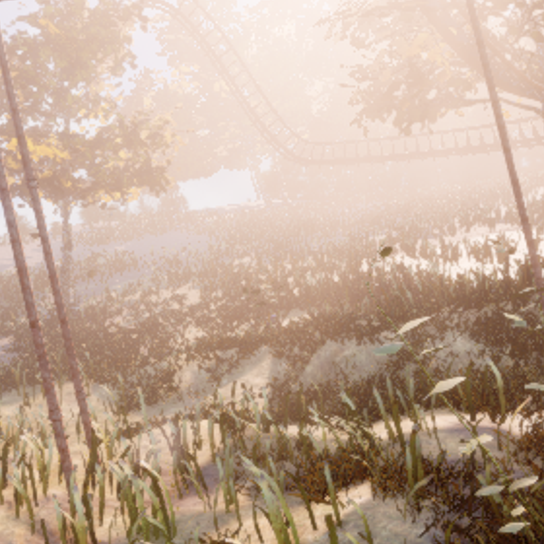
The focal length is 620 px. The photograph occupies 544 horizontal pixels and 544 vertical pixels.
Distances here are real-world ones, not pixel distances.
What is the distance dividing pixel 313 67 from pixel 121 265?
156ft

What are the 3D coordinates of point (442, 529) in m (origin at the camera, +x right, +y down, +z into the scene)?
(1.74, 2.70, 6.64)

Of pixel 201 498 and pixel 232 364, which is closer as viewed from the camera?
pixel 201 498

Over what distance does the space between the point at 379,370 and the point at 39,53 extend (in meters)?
21.9

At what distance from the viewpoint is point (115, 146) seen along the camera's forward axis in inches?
1154

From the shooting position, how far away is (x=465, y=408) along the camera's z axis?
35.7ft

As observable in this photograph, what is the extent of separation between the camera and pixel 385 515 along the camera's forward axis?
23.7 feet

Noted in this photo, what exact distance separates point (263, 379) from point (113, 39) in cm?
1959

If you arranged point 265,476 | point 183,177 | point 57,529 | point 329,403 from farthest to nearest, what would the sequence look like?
point 183,177, point 329,403, point 57,529, point 265,476

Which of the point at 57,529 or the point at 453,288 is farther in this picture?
the point at 453,288

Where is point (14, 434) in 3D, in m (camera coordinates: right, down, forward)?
(-7.20, 4.52, 16.56)

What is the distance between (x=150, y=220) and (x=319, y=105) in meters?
27.9

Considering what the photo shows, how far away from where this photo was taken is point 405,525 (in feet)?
22.6

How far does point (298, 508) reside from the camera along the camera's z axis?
26.6 feet

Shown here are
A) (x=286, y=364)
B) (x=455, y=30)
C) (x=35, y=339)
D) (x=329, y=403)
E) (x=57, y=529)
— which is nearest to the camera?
(x=57, y=529)

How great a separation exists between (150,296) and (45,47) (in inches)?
529

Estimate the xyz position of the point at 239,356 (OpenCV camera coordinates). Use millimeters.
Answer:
(-1064, 2611, 18972)

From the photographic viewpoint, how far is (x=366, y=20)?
27.6 metres

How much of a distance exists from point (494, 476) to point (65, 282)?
93.0ft

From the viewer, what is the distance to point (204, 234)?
52.3 m

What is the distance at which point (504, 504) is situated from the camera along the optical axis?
619 cm

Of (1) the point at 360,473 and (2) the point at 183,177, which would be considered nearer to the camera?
(1) the point at 360,473

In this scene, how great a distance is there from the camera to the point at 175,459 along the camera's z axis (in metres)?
9.70
